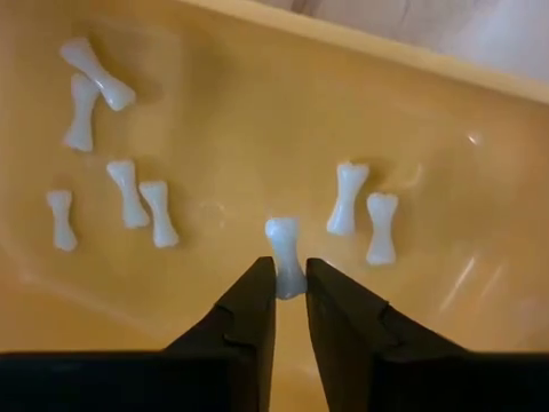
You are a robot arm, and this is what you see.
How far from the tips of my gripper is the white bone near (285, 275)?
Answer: 9 millimetres
